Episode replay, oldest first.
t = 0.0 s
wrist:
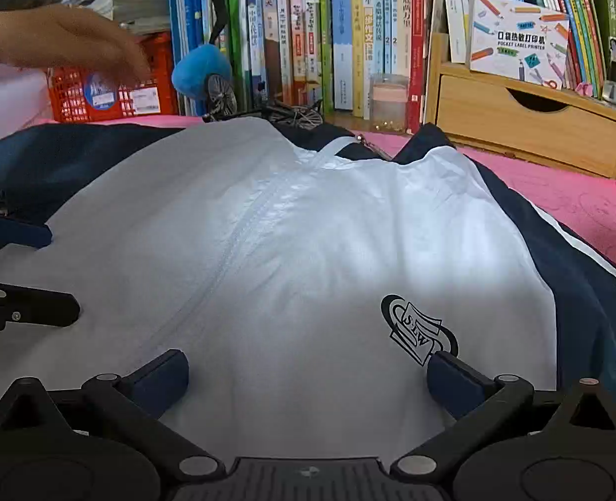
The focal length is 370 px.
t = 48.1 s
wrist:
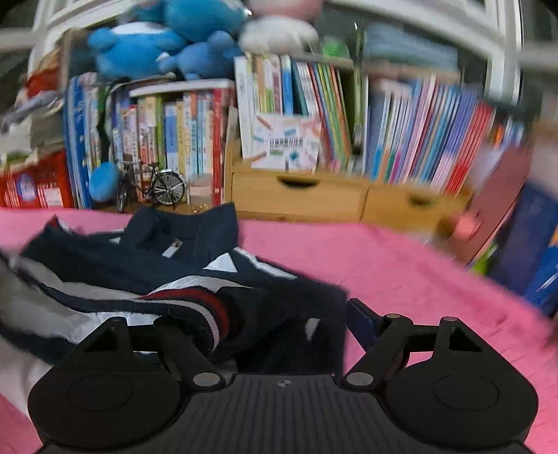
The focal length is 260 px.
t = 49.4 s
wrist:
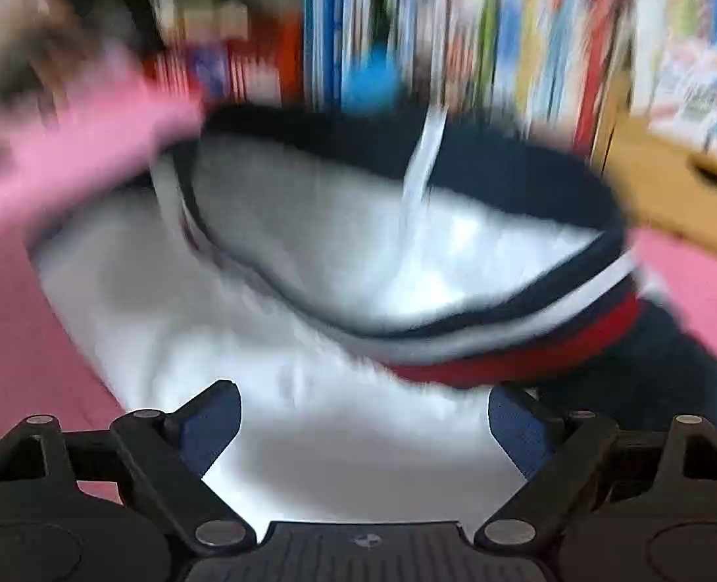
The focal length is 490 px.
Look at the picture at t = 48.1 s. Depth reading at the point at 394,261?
The z-distance from the camera to the point at 394,261 is 42 cm.
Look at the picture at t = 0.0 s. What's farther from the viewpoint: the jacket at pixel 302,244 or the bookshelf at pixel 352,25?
Between the jacket at pixel 302,244 and the bookshelf at pixel 352,25, the one lying at greater depth is the bookshelf.
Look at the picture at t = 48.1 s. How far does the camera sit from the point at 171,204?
The image puts the point at 171,204 at a depth of 48 cm.
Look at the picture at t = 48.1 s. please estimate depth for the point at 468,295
Seen from the camera, the point at 468,295 lies at a depth of 32 cm.
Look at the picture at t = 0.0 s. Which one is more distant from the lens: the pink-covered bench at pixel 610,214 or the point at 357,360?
Ranking the pink-covered bench at pixel 610,214 and the point at 357,360 by depth, the farther comes out as the pink-covered bench at pixel 610,214.
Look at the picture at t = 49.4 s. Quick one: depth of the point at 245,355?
Measured from the camera, the point at 245,355 is 27 cm away.
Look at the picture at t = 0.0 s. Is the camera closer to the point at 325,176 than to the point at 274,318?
no
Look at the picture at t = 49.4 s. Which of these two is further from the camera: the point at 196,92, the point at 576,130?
Between the point at 196,92 and the point at 576,130, the object deeper in the scene is the point at 196,92.
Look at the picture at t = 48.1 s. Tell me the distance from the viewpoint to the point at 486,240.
The camera sees the point at 486,240 at a depth of 35 cm.
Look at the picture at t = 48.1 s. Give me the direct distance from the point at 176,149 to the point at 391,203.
Taking depth into account, the point at 176,149 and the point at 391,203 are 42 cm apart.
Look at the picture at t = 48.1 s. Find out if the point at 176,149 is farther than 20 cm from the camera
yes
